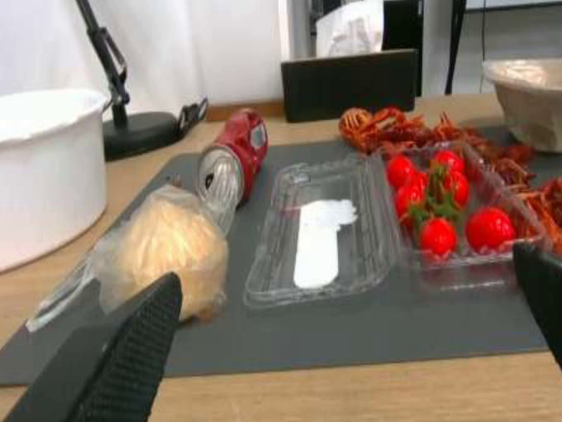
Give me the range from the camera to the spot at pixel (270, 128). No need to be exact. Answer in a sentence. The camera is separated from the spot at pixel (270, 128) by 0.70 m.
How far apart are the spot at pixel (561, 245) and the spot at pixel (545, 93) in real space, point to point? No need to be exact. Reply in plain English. Straight-line distance, the spot at pixel (561, 245) to the spot at pixel (545, 93): 0.21 m.
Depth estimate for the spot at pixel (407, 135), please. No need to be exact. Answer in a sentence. The camera's distance to the spot at pixel (407, 135) comes out to 0.50 m.
